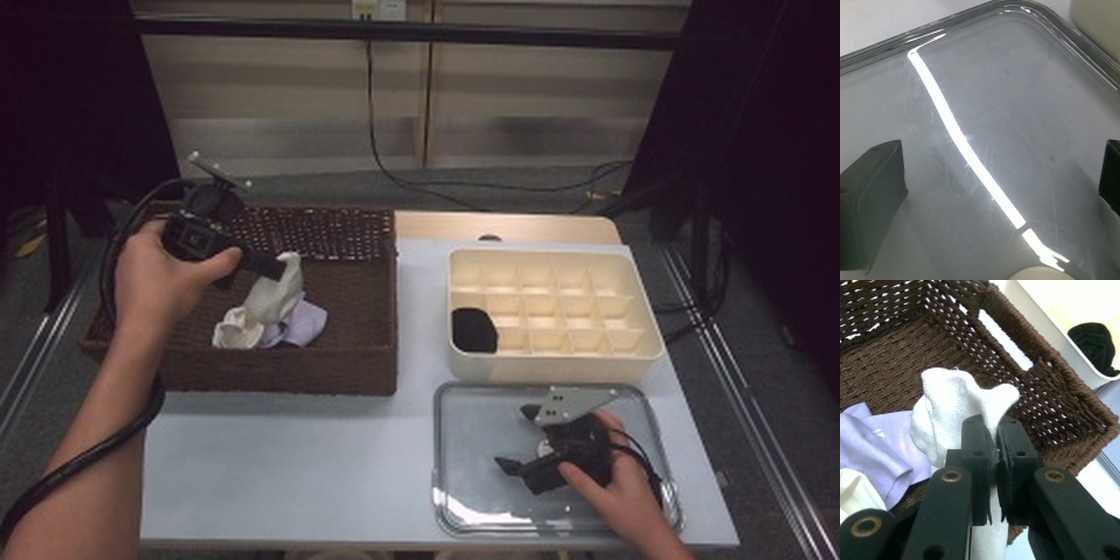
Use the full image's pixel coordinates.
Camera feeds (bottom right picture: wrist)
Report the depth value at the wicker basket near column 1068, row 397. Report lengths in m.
Approx. 0.239 m.
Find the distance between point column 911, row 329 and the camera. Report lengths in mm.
Approx. 322 mm.
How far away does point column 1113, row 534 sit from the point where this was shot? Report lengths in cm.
Approx. 5.4 cm.
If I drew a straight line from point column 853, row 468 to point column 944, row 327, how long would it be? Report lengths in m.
Approx. 0.206 m.
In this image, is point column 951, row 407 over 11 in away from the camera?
No.
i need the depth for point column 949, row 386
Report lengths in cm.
Approx. 12.5 cm.
